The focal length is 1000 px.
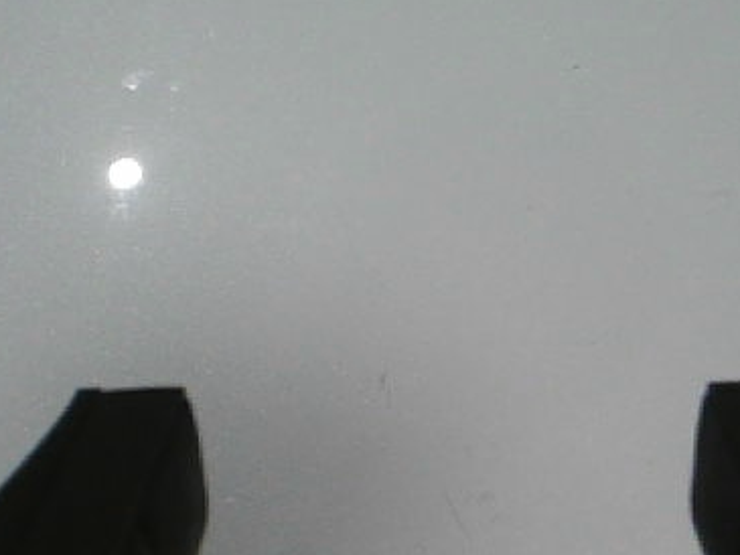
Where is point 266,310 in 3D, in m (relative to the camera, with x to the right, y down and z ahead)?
(-0.044, 0.014, 0.432)

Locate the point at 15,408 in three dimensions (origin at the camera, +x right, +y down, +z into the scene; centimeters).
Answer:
(-14.1, 5.1, 41.6)

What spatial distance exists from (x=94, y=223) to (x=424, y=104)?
0.529 feet

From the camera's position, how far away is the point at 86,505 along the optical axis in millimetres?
96

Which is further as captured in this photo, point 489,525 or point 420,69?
point 420,69

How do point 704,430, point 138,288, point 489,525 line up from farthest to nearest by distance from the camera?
1. point 138,288
2. point 489,525
3. point 704,430

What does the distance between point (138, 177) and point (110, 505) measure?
1.240 ft

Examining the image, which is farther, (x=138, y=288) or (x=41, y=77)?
(x=41, y=77)

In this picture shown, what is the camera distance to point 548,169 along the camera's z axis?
1.508 ft

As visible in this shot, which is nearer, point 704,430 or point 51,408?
point 704,430

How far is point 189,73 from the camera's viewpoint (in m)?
0.482

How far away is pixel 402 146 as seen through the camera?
0.465 meters

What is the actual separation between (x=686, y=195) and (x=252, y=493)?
0.233 meters

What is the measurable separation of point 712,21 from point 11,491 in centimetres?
47.3

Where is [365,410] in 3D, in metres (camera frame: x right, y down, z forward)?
(-0.001, 0.054, 0.414)

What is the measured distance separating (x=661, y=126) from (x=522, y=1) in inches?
3.88

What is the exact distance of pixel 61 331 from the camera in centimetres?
42.9

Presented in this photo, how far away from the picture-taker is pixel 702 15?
49.6 cm

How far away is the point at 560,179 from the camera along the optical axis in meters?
0.458

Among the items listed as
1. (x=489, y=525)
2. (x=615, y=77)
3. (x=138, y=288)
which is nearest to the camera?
(x=489, y=525)

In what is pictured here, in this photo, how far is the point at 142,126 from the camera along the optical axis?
18.47 inches

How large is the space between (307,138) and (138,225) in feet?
0.281

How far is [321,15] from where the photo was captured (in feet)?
1.629
